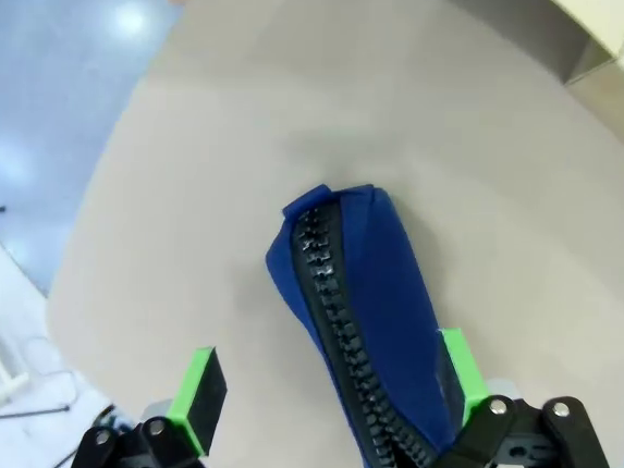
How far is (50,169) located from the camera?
140.4 cm

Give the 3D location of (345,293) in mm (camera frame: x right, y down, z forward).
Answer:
(17, 30, 198)

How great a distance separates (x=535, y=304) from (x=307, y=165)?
8.08 inches

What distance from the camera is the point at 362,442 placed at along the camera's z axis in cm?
20.3

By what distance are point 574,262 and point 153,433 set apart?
299 mm

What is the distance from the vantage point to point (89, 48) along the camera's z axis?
4.211 ft

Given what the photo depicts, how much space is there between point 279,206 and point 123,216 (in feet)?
0.480

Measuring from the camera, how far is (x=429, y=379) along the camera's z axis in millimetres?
244

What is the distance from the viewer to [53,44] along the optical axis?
4.306 feet

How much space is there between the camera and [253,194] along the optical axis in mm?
299

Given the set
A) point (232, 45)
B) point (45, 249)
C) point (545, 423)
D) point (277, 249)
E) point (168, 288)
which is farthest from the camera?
point (45, 249)

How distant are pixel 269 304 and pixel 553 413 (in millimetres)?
244

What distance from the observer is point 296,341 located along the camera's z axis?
30.8 centimetres

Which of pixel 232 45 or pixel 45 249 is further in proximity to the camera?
pixel 45 249

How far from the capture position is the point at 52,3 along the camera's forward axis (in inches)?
50.37

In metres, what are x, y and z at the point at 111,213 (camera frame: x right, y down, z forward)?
(-0.182, -0.019, 0.329)

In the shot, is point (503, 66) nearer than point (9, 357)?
Yes

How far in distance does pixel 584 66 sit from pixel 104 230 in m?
0.417

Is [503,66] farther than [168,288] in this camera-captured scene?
No

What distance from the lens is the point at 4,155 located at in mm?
1458

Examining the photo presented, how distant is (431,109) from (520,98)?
6.9 centimetres

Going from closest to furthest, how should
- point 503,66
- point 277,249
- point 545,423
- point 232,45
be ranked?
point 545,423 < point 277,249 < point 503,66 < point 232,45

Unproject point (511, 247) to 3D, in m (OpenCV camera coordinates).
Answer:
(0.147, 0.010, 0.268)
